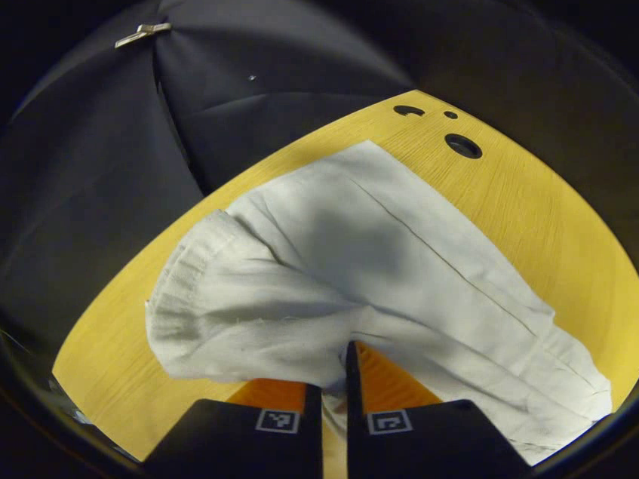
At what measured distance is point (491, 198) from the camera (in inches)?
8.89

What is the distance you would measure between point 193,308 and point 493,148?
0.44m

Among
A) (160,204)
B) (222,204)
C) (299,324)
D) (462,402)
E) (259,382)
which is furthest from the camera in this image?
(160,204)

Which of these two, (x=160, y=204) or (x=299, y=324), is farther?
(x=160, y=204)

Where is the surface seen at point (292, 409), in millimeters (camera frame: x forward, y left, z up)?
(66, 11, -69)

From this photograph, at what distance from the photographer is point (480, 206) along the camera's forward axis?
0.22 m

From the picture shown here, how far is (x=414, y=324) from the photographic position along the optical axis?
14.7cm

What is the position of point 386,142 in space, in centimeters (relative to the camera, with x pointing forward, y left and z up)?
(26.3, -7.9, 13.3)

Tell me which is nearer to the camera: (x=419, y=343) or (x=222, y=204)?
(x=419, y=343)

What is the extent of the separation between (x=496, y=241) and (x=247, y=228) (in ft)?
0.76

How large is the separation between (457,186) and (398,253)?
13.0cm

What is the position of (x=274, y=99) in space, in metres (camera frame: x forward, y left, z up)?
(0.415, 0.098, 0.328)

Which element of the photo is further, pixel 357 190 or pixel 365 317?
pixel 357 190

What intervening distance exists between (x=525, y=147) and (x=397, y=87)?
11.33 inches

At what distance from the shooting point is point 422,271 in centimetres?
17.3

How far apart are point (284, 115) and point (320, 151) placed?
0.28m

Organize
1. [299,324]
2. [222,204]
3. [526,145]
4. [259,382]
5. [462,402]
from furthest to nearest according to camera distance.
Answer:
[526,145]
[222,204]
[299,324]
[259,382]
[462,402]

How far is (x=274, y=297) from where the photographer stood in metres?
0.14

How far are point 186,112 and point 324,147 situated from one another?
369 mm

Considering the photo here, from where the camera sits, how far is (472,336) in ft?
0.47

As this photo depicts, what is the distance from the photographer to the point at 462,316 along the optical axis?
0.15 meters

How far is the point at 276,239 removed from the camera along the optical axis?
0.18 m

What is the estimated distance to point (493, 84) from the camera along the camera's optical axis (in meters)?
0.24
